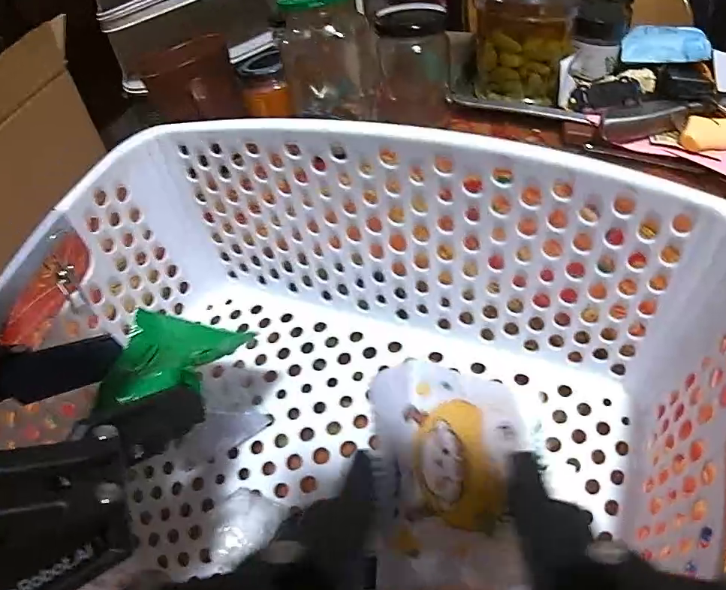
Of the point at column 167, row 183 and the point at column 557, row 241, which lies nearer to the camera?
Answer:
The point at column 557, row 241
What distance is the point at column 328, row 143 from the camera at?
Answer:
About 188mm
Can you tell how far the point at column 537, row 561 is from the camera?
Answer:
About 70mm
